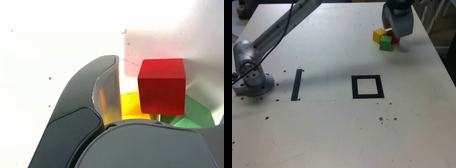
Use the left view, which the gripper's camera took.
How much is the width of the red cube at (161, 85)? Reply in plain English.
The breadth of the red cube at (161, 85) is about 3.9 cm.
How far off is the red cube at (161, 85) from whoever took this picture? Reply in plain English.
The distance between the lens and the red cube at (161, 85) is 13.4 cm.
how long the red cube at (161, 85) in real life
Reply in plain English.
A ruler laid along the red cube at (161, 85) would read about 5.5 cm.
